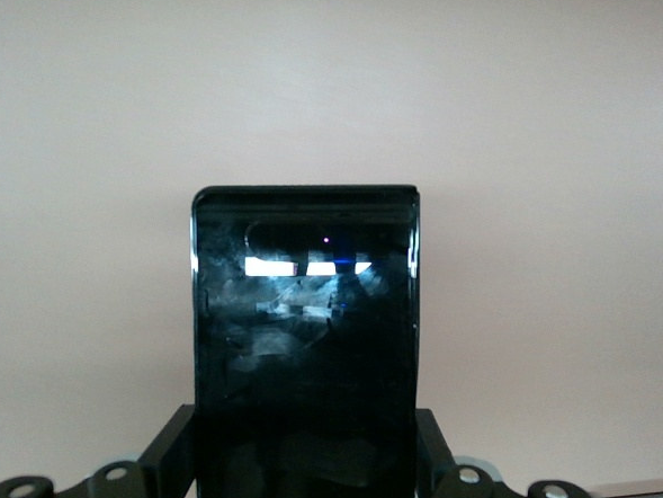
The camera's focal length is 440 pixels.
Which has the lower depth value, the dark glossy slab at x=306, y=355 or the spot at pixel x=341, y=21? The dark glossy slab at x=306, y=355.
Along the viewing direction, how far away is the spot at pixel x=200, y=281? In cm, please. 13.4 centimeters.
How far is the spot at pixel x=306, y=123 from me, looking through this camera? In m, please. 0.365 meters.
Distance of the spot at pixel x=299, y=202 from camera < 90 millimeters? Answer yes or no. No.
